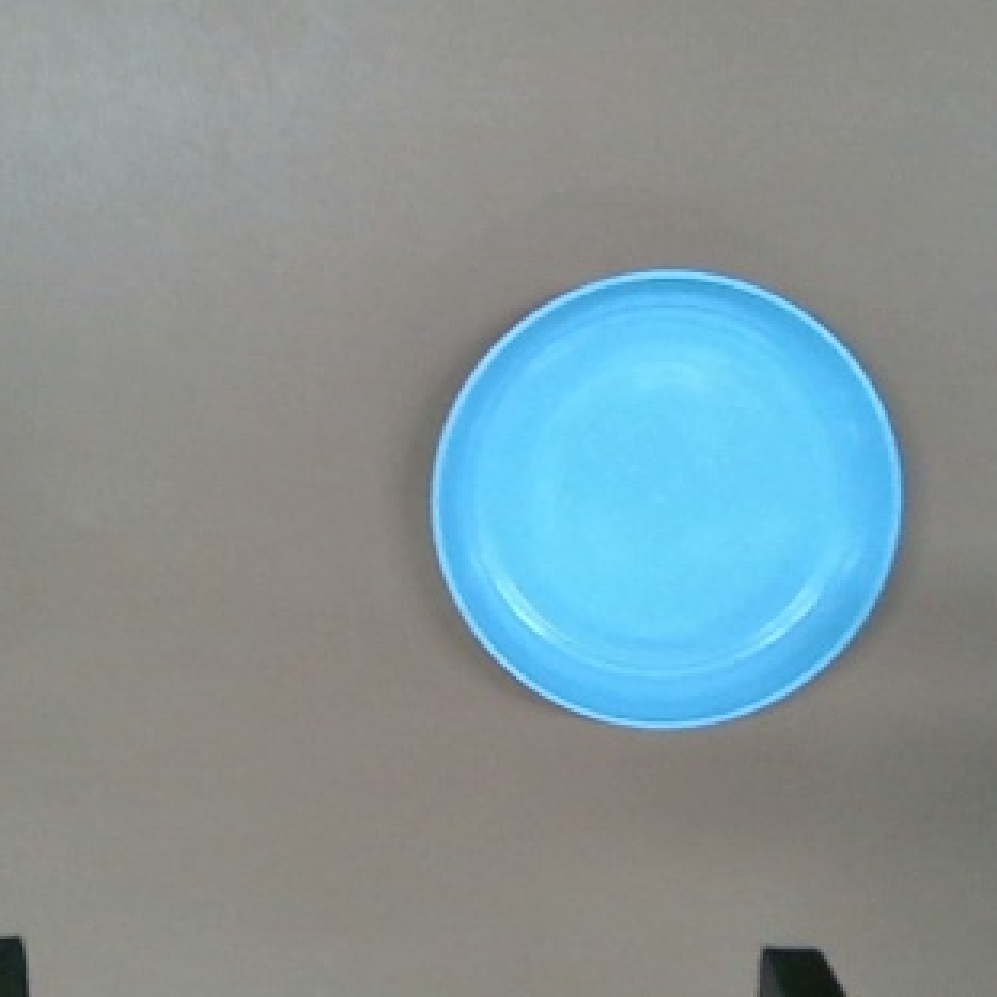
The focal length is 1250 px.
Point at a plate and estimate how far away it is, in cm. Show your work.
Pixel: (665, 463)
Edges: (434, 498), (902, 498)
Size in the image = 902 - 434 = 468 px
Real size: about 19.8 cm
Distance = focal length * real size / size in the image = 1250 * 19.8 / 468 = 52.9 cm
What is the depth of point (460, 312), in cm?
54.0
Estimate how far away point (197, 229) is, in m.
0.54
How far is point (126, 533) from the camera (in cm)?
57.1
